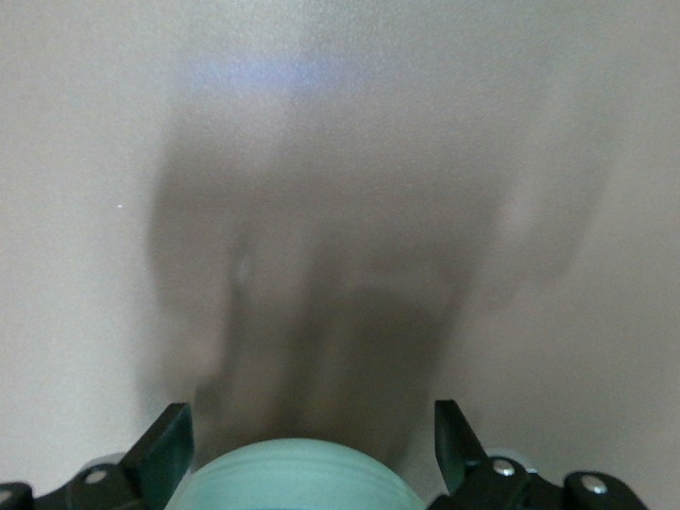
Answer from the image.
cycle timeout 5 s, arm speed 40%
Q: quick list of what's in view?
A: Black gripper jaws with screws, a rounded mint-green object, a plain greyish surface with shadows
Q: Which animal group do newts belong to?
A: Newts are amphibians.
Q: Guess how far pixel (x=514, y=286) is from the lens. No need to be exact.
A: 159 millimetres
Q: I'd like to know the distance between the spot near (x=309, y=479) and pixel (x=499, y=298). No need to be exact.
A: 96 millimetres
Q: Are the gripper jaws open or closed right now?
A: The jaws are open, with a wide gap between them.
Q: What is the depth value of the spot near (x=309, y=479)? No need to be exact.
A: 137 millimetres
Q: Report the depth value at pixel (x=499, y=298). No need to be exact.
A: 161 millimetres
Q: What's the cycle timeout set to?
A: 5 s
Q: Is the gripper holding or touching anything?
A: A rounded pale green thing sits between the jaws, but I can't tell from this view if they're touching it.
